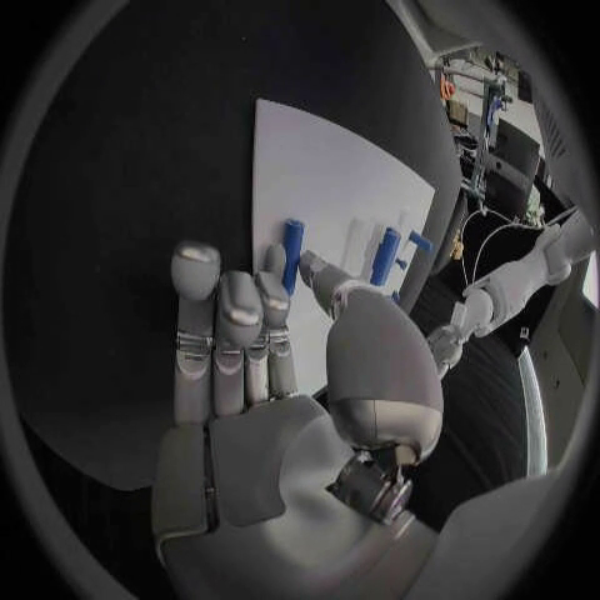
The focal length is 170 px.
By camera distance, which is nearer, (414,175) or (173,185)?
(173,185)

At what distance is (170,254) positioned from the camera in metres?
0.091

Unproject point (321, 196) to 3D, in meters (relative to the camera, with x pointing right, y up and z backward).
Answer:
(0.022, 0.069, -0.130)

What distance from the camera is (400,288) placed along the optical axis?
0.396 metres

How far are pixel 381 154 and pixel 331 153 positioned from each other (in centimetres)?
7.6

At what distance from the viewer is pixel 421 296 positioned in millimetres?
1673

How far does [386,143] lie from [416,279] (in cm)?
47.5

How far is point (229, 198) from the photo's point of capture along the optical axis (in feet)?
0.310

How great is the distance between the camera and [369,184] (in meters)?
0.152

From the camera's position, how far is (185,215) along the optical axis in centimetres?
8.5

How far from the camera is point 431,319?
139.1 centimetres

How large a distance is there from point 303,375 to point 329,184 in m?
0.230

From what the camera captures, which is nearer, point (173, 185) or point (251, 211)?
point (173, 185)

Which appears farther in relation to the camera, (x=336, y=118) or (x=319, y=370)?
(x=319, y=370)

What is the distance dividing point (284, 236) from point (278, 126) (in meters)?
0.065

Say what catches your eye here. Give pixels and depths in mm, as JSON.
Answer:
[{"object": "peg", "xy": [290, 245], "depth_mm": 122}]

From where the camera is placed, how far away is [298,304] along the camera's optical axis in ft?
0.578

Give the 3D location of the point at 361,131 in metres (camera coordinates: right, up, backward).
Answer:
(0.062, 0.124, -0.118)
